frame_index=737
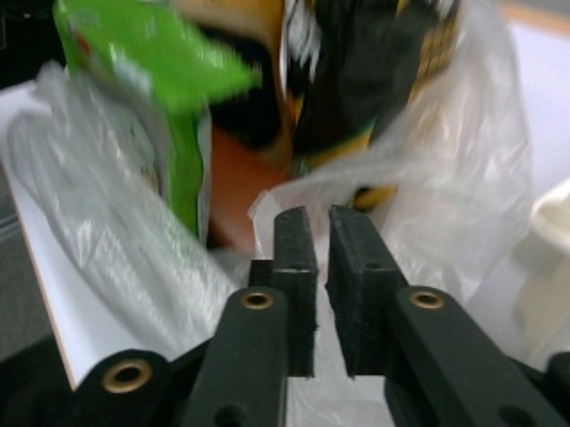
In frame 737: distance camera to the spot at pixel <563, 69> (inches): 13.5
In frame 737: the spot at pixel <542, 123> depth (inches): 11.6
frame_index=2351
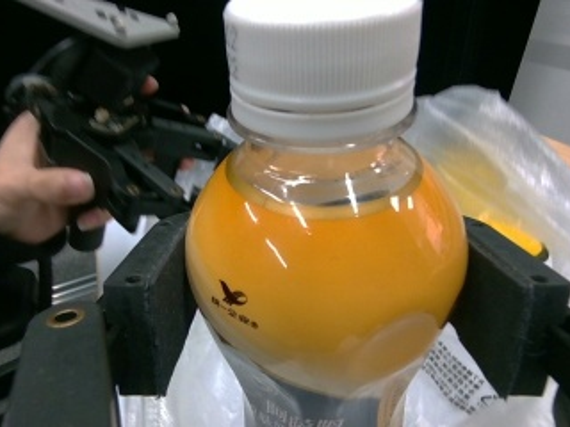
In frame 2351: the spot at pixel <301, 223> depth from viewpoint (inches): 2.6
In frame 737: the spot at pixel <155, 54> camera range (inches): 5.4
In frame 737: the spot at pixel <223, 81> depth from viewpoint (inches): 4.8
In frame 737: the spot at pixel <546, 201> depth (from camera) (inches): 5.4
